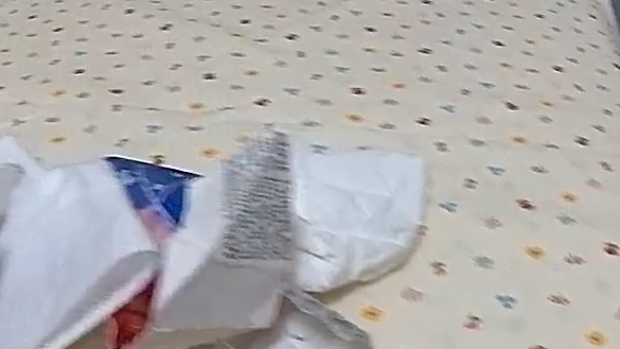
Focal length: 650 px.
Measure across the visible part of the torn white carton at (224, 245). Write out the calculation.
Real span ≈ 4.0 cm
Edge pixels: (177, 232), (296, 266)
Span in the image = √((296 − 177)² + (266 − 232)²) = 124 px
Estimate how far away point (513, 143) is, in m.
0.33
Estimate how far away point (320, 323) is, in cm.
23.0
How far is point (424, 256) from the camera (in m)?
0.27
